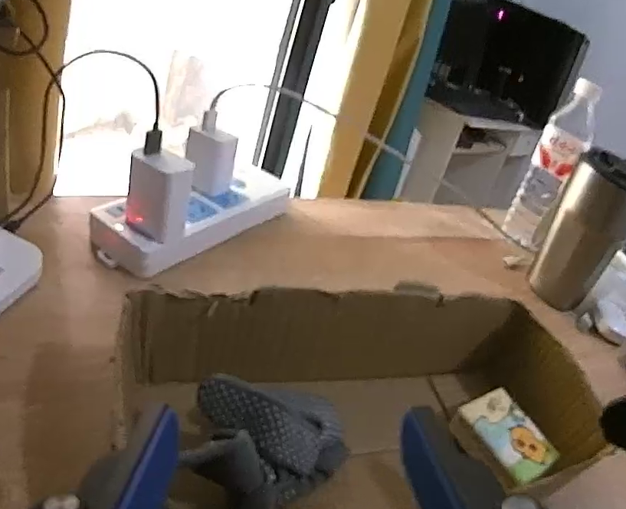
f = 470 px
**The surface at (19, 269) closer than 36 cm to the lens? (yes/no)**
Yes.

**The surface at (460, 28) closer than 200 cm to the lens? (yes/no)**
Yes.

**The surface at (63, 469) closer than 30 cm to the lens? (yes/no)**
Yes.

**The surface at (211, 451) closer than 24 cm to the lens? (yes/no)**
Yes.

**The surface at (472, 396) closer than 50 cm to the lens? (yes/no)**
Yes.

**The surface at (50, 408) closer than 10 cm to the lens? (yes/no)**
No.

